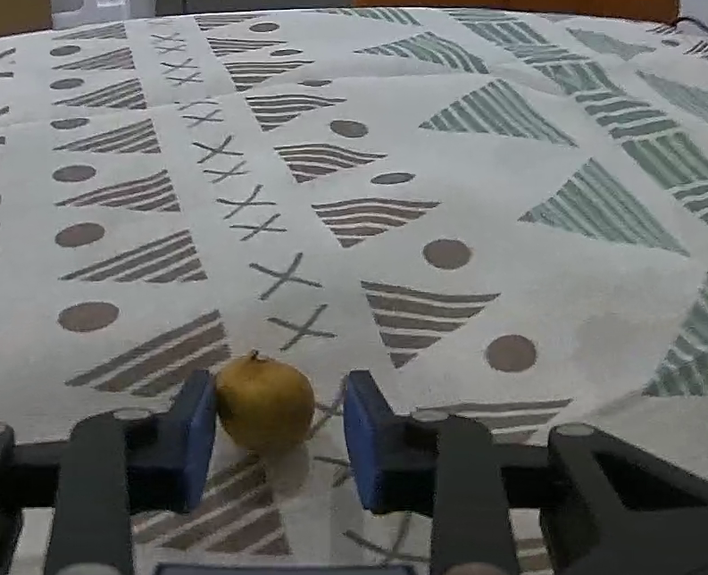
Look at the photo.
Say the depth of the spot at pixel <346, 345>. (Unit: mm)
203
Depth reading at the spot at pixel <567, 445> (mm)?
96
Work out which of the spot at pixel <252, 86> and the spot at pixel <559, 306> is closer to the camera.
spot at pixel <559, 306>
Looking at this photo, what's the depth of the spot at pixel <156, 229> (mm)?
232
Say whether the spot at pixel <383, 112> sits closer to the lens than the spot at pixel <663, 387> does. Reply YES or NO.
NO
Measure how far the spot at pixel <156, 229> and the spot at pixel <567, 445> are from each other. (Unit: mm)
177
